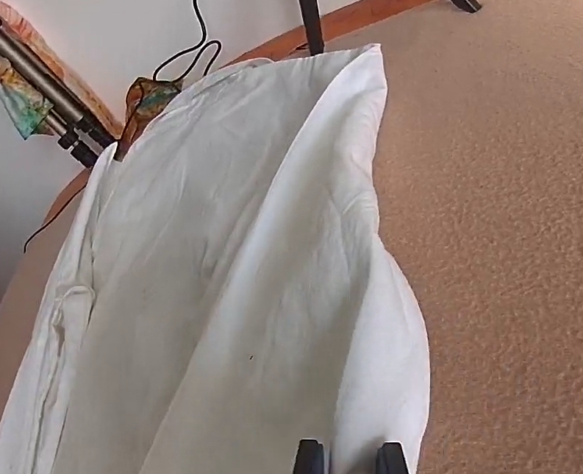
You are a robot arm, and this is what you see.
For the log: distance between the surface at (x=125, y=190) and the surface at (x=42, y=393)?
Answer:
17.3 centimetres
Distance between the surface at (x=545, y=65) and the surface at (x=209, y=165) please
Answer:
21.3 centimetres
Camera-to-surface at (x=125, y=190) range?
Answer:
35.5 centimetres
